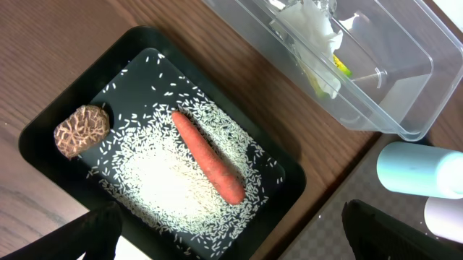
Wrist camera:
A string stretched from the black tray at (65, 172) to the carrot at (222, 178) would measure 179 mm.
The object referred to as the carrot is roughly 136 mm long.
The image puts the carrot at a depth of 277 mm.
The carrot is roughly 23 mm across.
